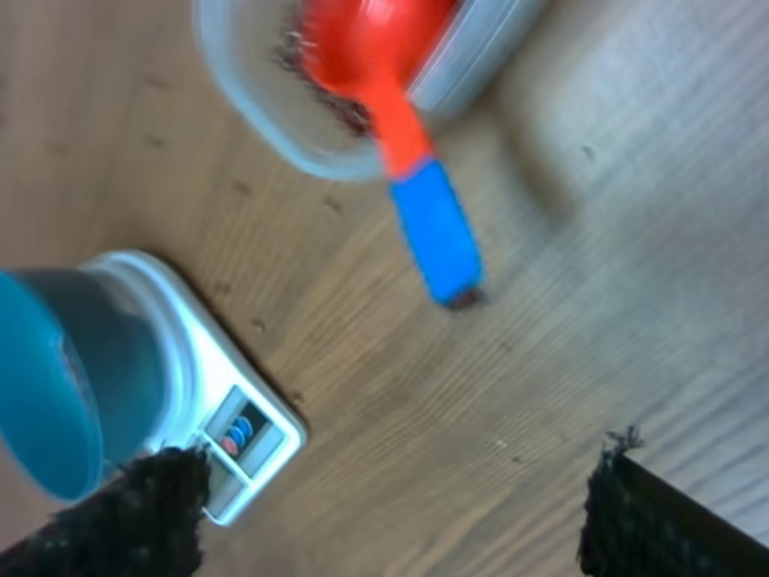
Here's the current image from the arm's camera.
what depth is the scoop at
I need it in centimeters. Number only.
21.8

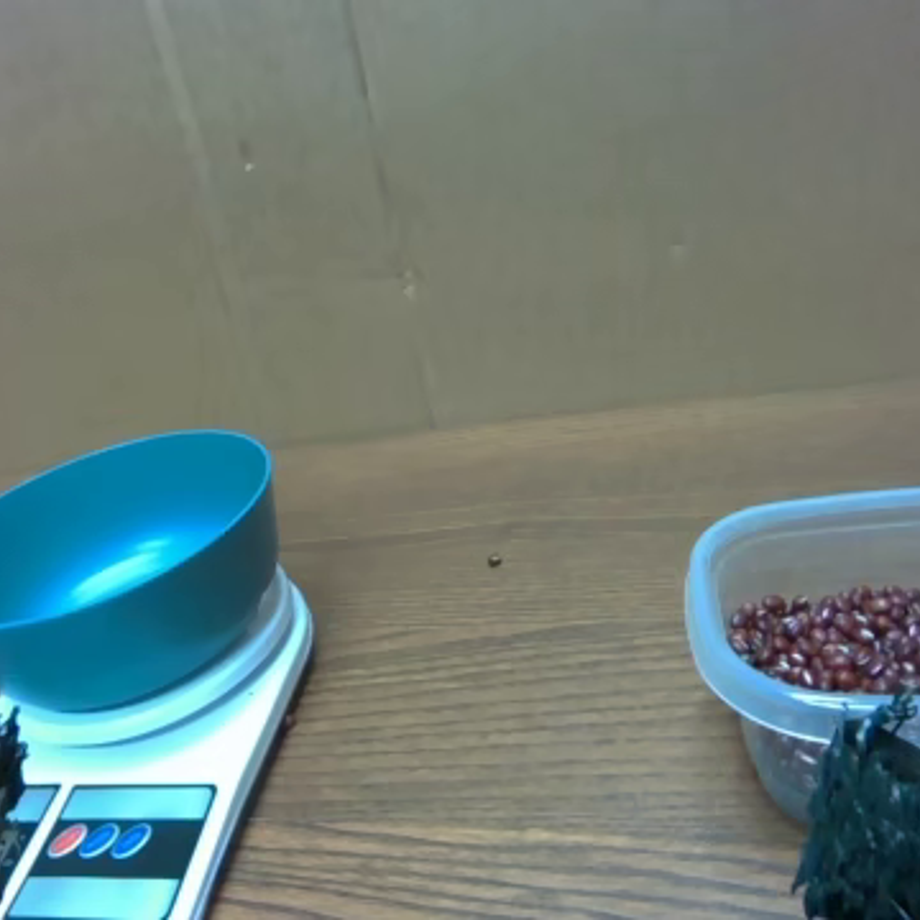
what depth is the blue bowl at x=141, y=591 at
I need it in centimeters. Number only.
31.9

